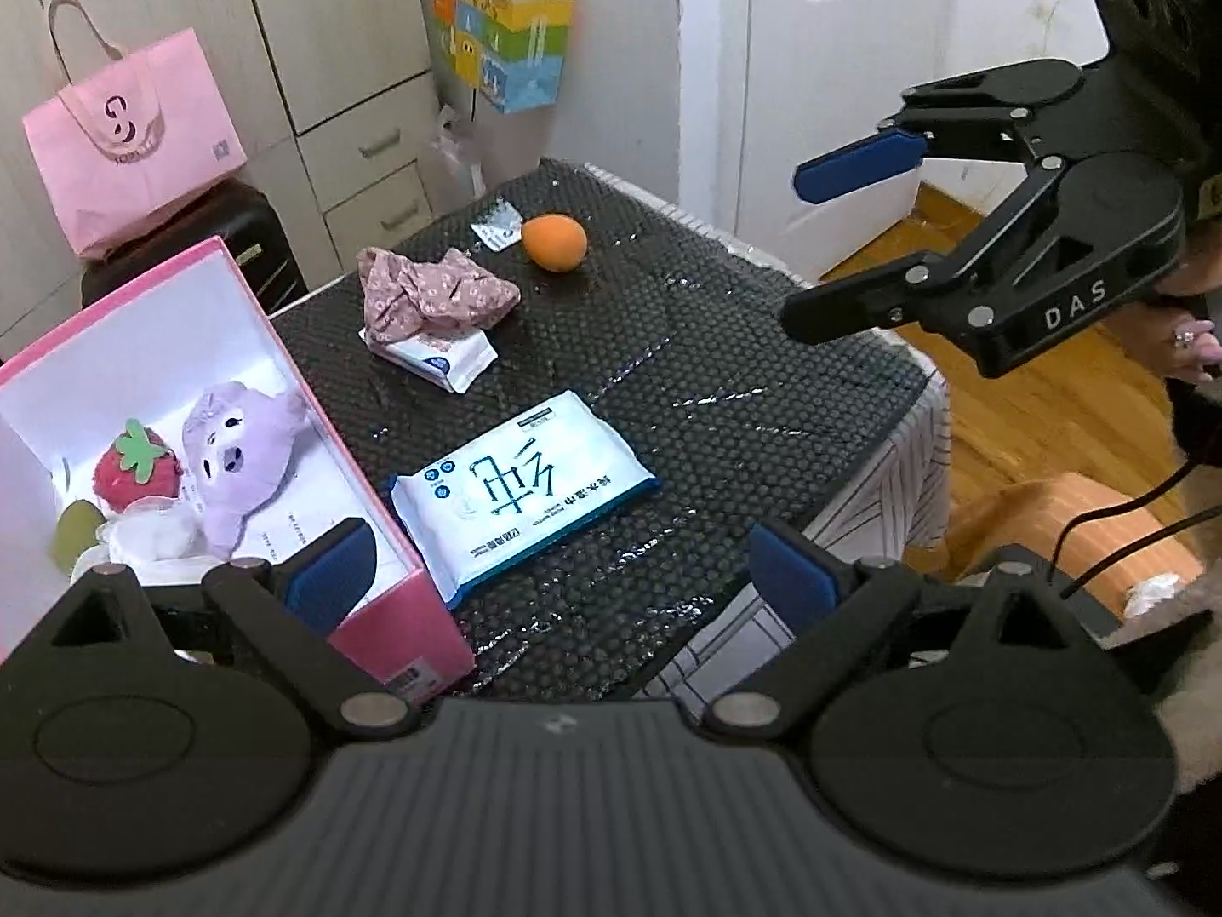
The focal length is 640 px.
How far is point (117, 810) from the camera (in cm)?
3.5
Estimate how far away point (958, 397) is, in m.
1.151
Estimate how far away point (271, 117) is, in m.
1.026
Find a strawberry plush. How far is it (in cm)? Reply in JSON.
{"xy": [139, 464], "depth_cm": 32.6}
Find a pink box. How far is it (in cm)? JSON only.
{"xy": [186, 326], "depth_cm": 37.3}
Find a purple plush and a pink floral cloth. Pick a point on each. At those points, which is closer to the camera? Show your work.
Purple plush: at (238, 430), depth ≈ 32.6 cm
Pink floral cloth: at (451, 295), depth ≈ 39.1 cm
Comparison: 32.6 < 39.1
Closer: purple plush
